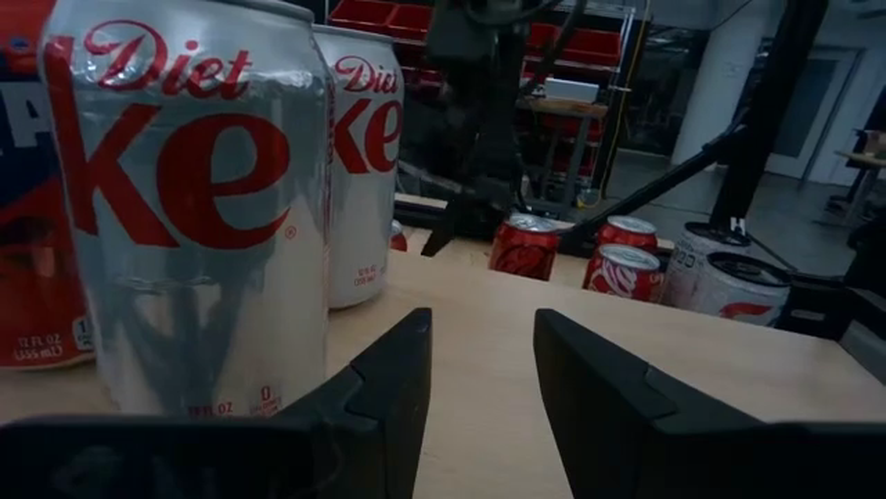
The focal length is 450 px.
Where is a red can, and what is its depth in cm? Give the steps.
Pixel: (528, 240)
Opposite edges: (494, 238), (555, 252)
Size in pixels = sqrt((555 - 494)**2 + (252 - 238)**2) = 63 px
Physical size ~ 6.1 cm
Distance from the camera = focal length * physical size / size in pixels = 450 * 6.1 / 63 = 43.6 cm
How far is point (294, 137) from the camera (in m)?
0.106
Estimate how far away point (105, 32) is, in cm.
8.7
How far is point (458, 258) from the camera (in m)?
0.444
